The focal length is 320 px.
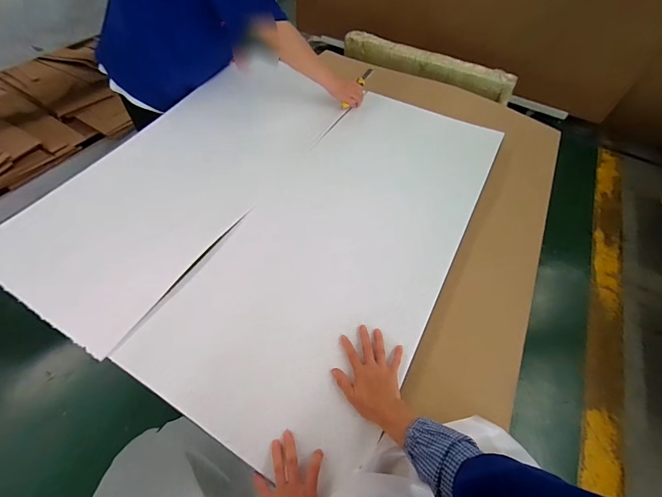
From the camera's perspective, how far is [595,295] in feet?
5.939

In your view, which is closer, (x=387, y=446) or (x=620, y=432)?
(x=387, y=446)

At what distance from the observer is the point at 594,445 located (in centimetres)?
135.7

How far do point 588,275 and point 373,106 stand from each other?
1.720 meters

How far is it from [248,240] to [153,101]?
0.704m

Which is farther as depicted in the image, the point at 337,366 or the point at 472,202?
the point at 472,202

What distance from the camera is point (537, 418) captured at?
4.601 ft

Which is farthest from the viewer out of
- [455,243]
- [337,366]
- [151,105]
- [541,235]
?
[151,105]

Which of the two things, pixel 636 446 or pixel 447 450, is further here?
pixel 636 446

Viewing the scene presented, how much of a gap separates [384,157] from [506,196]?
1.209 ft

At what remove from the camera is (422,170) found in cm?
94.9

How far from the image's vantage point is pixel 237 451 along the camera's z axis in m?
0.511

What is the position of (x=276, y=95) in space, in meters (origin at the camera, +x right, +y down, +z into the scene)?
(-0.179, -0.501, 1.045)

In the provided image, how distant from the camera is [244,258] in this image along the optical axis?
0.759 meters

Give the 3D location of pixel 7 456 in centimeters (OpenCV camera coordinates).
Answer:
(-119.6, 77.0, 117.8)

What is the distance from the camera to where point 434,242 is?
0.819m

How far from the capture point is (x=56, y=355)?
134.9 cm

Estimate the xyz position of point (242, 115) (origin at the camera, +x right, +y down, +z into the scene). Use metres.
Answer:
(-0.289, -0.435, 1.040)

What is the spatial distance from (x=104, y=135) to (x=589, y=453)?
112.09 inches

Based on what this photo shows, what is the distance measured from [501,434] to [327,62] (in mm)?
1385

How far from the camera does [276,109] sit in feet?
3.395

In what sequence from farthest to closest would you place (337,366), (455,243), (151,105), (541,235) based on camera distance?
1. (151,105)
2. (541,235)
3. (455,243)
4. (337,366)

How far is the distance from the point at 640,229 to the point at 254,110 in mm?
2580
